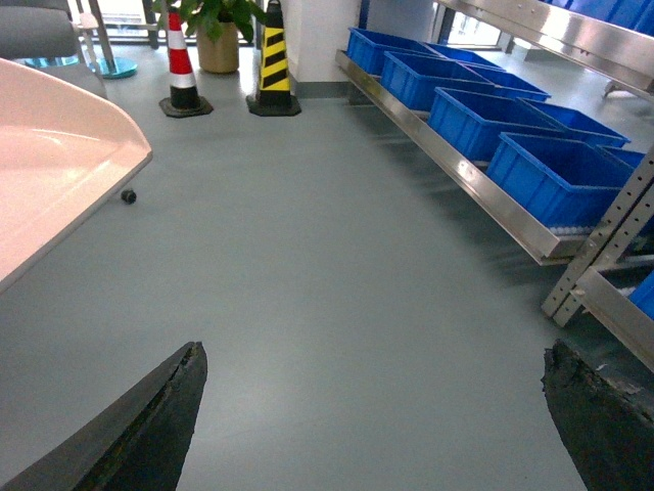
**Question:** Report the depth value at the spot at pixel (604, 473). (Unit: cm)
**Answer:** Its depth is about 8.0 cm.

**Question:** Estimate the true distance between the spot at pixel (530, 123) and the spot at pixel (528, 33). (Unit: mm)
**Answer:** Close to 756 mm.

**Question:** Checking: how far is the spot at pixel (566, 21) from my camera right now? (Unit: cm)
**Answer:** About 110.6 cm.

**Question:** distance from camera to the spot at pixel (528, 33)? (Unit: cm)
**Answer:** Somewhere near 122.6 cm.

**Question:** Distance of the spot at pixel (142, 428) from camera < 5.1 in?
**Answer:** Yes.

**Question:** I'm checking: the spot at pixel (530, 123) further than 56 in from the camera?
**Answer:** Yes.

